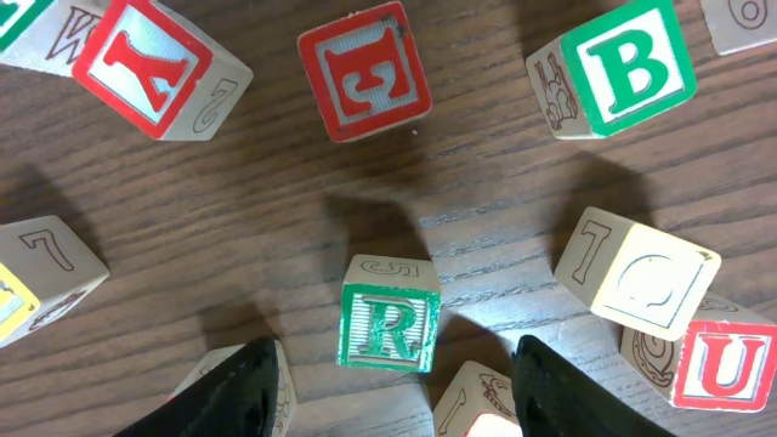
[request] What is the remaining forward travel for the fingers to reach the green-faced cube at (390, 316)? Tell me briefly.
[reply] The approach depth from the fingertips to the green-faced cube at (390, 316) is about 0.9 in.
